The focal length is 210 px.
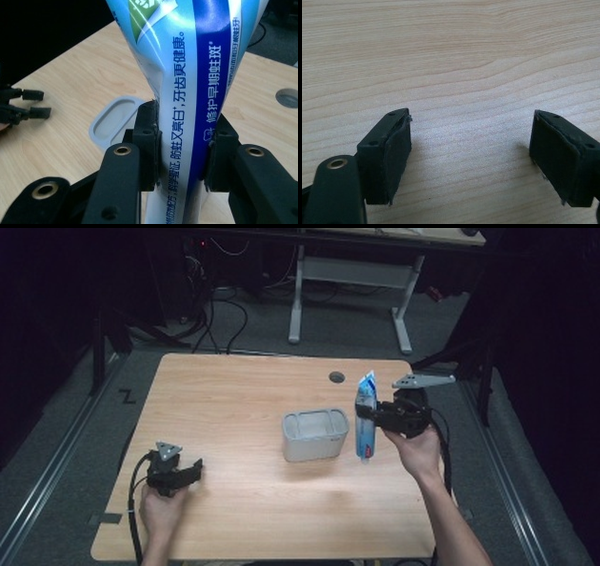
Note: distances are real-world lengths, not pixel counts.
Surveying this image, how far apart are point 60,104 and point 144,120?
0.42m

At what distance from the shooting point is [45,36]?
747 mm

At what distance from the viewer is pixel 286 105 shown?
0.35m

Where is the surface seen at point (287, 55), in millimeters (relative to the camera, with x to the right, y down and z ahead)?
(904, -368, 1300)

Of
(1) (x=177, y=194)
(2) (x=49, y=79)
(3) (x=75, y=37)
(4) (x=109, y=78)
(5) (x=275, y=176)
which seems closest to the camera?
(5) (x=275, y=176)

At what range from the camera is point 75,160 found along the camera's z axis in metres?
0.36

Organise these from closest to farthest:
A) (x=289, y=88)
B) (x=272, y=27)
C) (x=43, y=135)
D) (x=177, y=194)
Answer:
(x=177, y=194) < (x=289, y=88) < (x=43, y=135) < (x=272, y=27)

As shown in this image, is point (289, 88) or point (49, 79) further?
point (49, 79)

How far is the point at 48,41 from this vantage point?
76.3cm

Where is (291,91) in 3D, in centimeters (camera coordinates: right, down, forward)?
(26.8, -3.7, 37.3)

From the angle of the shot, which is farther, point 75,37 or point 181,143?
point 75,37

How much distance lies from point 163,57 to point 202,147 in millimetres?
37

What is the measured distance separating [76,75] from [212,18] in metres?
0.50

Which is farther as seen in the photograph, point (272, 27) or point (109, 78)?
point (272, 27)

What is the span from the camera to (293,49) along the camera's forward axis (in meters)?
1.32

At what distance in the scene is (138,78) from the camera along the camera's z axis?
46.9 cm

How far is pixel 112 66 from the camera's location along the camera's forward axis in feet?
1.70

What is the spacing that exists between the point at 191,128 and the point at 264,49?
1.57 meters

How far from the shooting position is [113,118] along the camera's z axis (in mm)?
275

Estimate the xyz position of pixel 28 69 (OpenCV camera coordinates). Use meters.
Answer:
(-0.442, -0.153, 0.777)

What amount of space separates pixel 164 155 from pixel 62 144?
355 millimetres

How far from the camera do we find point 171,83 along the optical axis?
0.07 metres

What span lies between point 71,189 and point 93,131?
0.19m
